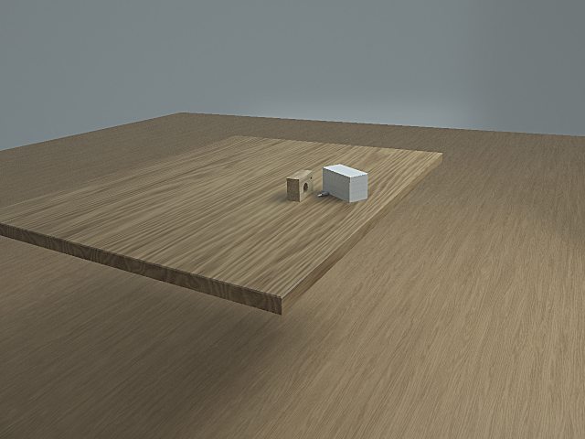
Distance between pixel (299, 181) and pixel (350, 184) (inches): 4.3
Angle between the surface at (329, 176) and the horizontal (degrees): 89
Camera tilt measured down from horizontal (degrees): 21
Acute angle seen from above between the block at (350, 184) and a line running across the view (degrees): 59
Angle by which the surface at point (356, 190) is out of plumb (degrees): 0
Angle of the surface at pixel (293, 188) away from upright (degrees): 0
